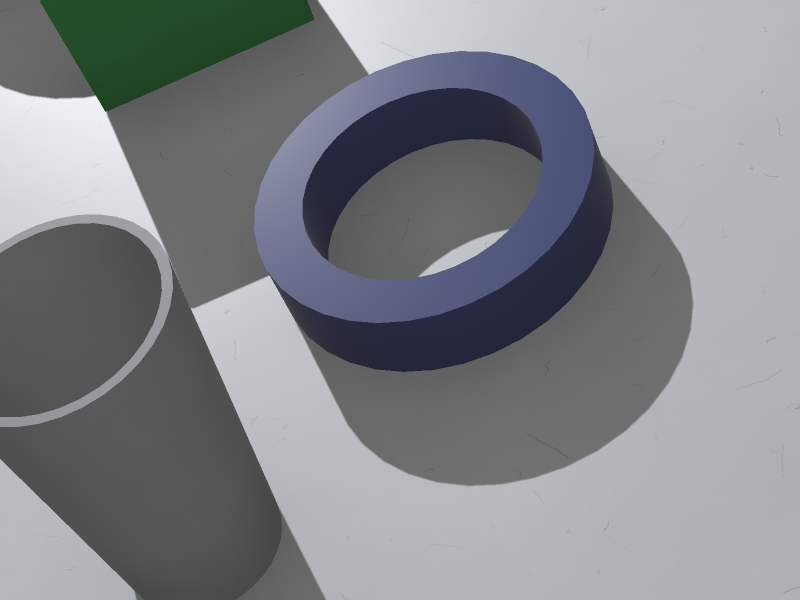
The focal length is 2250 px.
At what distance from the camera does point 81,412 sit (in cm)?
54.8

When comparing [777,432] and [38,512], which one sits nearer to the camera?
[777,432]

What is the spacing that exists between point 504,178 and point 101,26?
0.15m

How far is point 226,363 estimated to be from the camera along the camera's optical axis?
0.69 m

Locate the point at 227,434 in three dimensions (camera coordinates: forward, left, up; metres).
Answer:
(0.599, 0.046, -0.036)

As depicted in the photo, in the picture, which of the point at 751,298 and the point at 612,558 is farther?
the point at 751,298

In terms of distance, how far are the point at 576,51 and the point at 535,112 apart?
0.177 feet

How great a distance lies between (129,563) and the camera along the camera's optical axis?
24.04 inches

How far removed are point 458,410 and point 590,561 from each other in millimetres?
69

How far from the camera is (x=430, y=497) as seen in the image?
2.080ft

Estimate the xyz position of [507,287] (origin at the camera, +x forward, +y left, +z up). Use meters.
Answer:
(0.643, -0.031, 0.004)

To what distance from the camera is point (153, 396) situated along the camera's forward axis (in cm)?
56.1

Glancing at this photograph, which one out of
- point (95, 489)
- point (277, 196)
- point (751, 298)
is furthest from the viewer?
point (277, 196)

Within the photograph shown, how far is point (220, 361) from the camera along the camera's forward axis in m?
0.69

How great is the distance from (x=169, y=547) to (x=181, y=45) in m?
0.23

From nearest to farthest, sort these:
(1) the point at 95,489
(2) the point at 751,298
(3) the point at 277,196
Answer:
(1) the point at 95,489 < (2) the point at 751,298 < (3) the point at 277,196

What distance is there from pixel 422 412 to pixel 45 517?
119 mm

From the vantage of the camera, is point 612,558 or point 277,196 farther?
point 277,196

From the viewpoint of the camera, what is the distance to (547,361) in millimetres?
651

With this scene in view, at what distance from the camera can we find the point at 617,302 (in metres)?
0.66

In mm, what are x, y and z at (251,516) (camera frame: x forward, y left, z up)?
(620, 41, -60)

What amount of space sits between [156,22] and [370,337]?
6.46 inches

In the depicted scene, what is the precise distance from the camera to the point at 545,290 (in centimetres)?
65.3
